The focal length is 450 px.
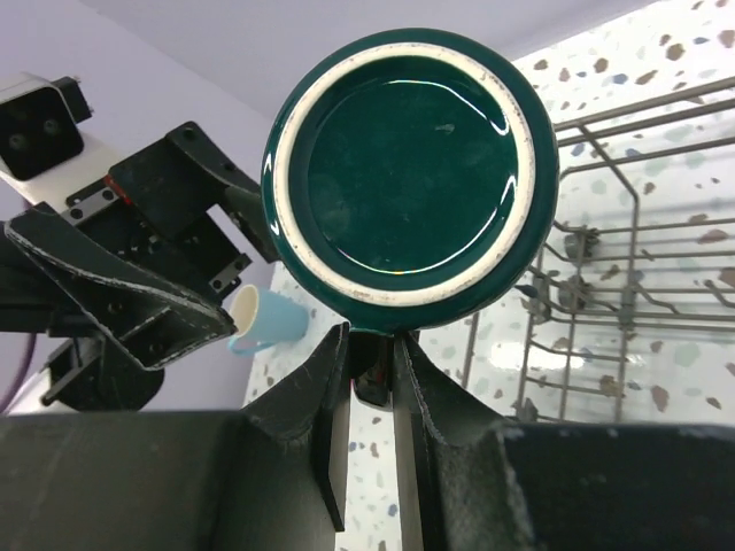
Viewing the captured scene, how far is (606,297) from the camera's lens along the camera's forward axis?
0.414 meters

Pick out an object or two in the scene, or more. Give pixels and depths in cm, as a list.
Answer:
- light blue mug [269,318]: 67.5 cm

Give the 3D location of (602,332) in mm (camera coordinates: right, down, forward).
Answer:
(206, 46, 411)

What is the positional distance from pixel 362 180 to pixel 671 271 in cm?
36.5

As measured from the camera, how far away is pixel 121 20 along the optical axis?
27.65 inches

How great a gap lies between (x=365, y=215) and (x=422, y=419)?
0.066m

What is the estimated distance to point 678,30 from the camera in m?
0.436

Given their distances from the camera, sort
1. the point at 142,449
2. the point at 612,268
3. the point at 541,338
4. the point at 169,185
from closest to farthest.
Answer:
the point at 142,449 → the point at 169,185 → the point at 612,268 → the point at 541,338

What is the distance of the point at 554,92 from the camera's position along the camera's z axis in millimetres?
520

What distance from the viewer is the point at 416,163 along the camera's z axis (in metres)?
0.123

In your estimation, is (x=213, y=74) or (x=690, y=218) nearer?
(x=690, y=218)

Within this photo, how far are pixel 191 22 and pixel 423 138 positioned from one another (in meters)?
0.717

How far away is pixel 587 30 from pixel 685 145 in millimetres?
202

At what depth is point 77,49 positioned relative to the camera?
0.676 m

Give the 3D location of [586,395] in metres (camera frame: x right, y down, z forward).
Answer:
(0.189, 0.102, 0.405)

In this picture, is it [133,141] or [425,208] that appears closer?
[425,208]

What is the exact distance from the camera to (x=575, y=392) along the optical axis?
412 mm

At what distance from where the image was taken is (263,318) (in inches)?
26.26
